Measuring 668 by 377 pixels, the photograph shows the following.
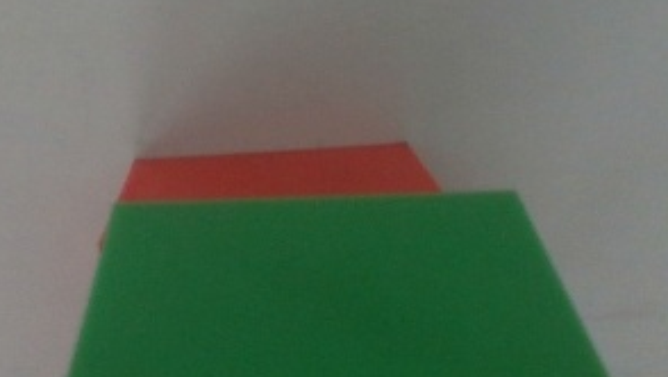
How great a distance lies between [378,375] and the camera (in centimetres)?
9.7

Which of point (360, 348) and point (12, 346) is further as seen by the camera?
point (12, 346)

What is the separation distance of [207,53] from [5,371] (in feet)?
0.230

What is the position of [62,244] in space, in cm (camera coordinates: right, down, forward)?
(-4.9, 1.0, 18.4)

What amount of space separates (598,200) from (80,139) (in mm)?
94

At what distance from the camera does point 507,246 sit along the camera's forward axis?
0.129m

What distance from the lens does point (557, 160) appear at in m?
0.188

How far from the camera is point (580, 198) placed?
190 millimetres

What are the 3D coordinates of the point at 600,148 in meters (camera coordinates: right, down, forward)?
(0.048, -0.007, 0.188)

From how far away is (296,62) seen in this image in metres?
0.180

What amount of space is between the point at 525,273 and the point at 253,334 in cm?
3.6

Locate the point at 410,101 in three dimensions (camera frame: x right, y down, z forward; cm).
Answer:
(1.4, -1.6, 18.3)

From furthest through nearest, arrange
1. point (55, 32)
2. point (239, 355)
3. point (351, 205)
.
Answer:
point (55, 32), point (351, 205), point (239, 355)

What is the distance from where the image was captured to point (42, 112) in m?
0.178

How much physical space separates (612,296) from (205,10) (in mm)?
92

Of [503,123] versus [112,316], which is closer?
[112,316]

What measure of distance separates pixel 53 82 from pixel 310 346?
9.5 cm

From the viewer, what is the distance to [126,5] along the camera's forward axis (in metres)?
0.175

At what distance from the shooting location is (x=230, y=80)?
0.180 m

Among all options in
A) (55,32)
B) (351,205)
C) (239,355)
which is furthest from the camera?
(55,32)

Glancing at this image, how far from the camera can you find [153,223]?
0.128 meters

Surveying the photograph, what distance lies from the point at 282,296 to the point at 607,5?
10.0cm
